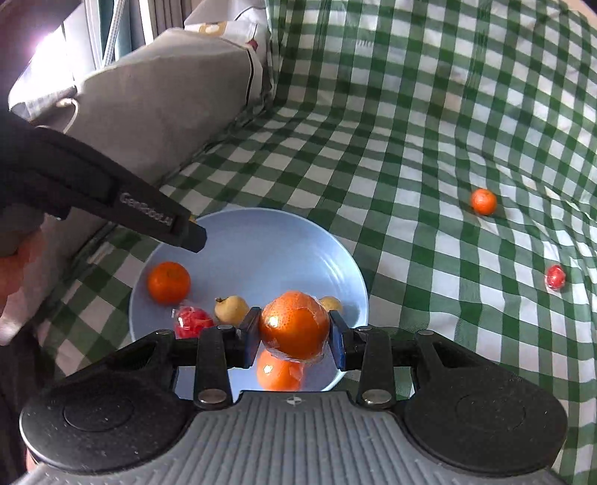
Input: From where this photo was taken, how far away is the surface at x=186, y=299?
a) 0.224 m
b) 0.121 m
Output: a) 0.224 m
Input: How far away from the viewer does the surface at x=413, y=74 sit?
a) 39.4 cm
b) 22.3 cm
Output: a) 39.4 cm
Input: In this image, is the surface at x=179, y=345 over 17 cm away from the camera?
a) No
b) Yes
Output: a) No
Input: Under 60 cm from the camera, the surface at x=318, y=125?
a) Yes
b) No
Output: a) Yes
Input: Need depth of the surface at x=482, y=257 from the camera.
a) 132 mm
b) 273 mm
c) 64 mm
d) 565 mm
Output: b) 273 mm
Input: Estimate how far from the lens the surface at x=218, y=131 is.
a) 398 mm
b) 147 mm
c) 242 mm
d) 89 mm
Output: a) 398 mm
